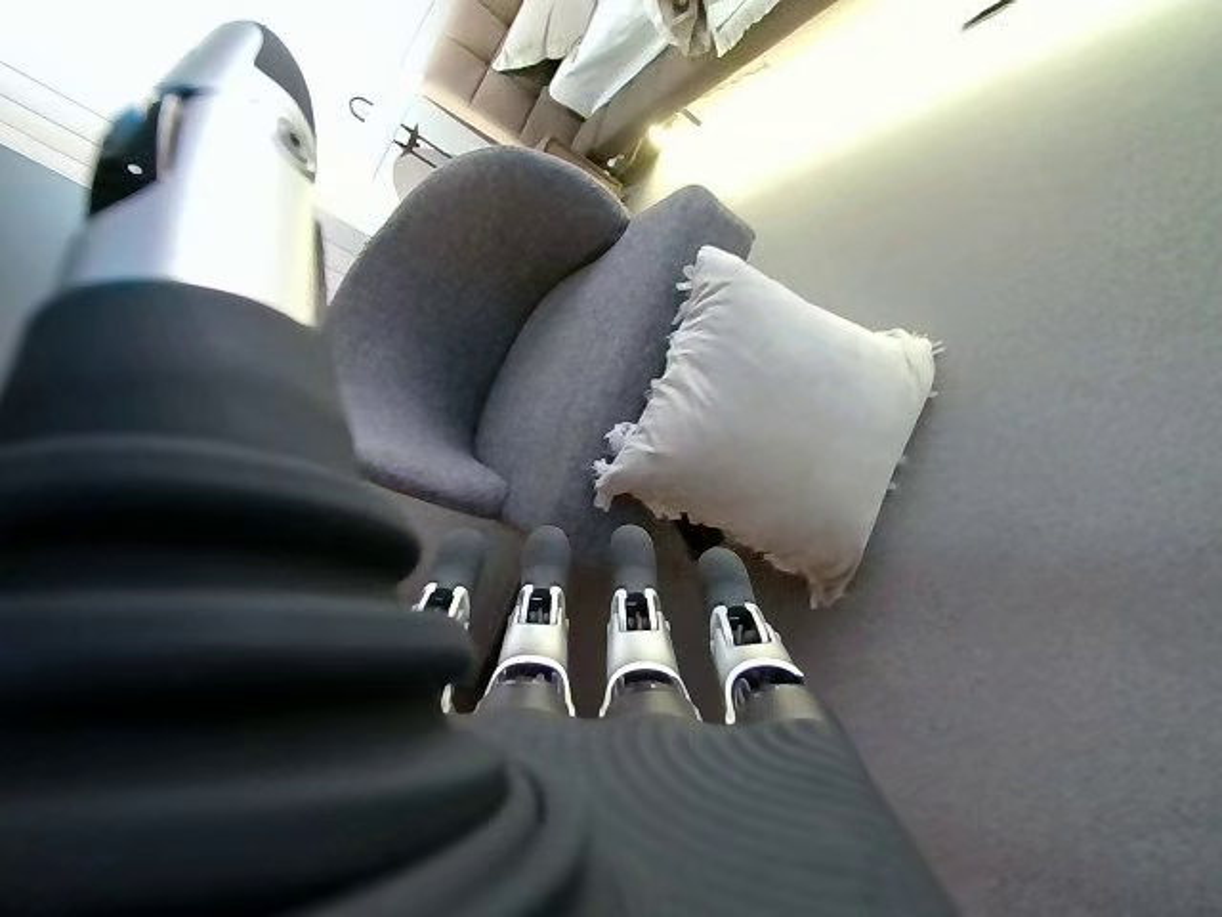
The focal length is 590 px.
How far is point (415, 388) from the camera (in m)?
1.255
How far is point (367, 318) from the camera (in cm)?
129.0
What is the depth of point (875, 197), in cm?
111.5
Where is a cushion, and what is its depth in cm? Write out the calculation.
Location: (783, 430)
Endpoints: (654, 378), (894, 483)
Span in the image = sqrt((894 - 654)^2 + (483 - 378)^2) = 262 px
Real span: about 33.7 cm
Depth = focal length * real span / span in the image = 590 * 33.7 / 262 = 75.9 cm
